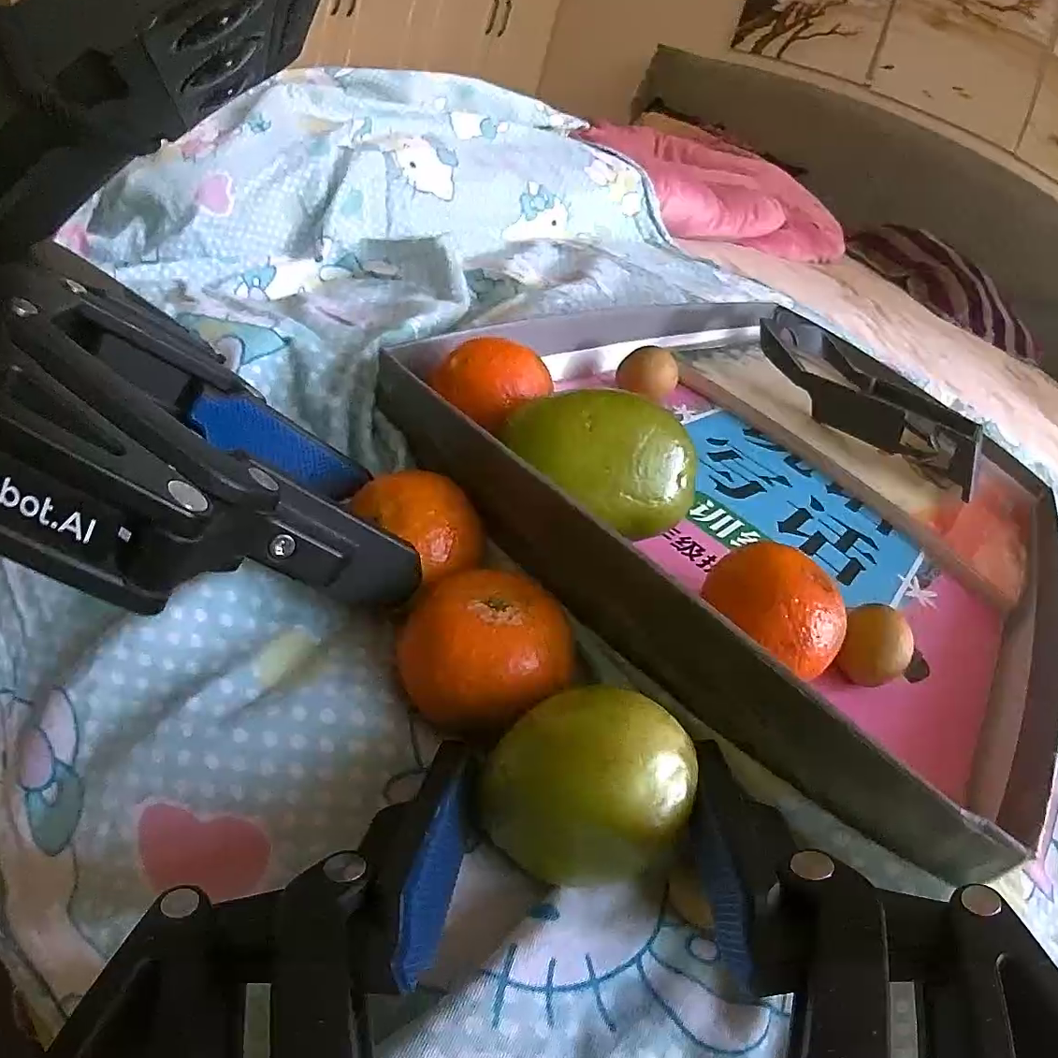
- grip width for the green fruit at 586,788 (centimetres): 4
